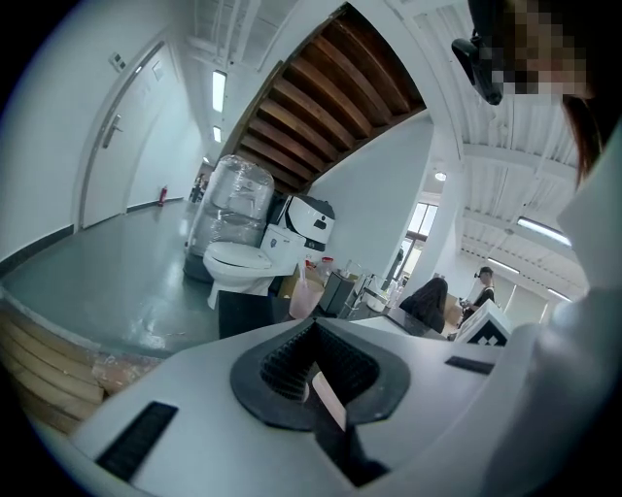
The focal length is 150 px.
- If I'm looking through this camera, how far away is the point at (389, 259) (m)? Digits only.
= 1.18
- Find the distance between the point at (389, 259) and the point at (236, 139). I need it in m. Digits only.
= 2.21
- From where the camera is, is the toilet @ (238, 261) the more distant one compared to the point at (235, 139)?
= No
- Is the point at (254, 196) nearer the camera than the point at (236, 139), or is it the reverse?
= point at (254, 196)
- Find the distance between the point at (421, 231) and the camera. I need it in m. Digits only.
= 5.75
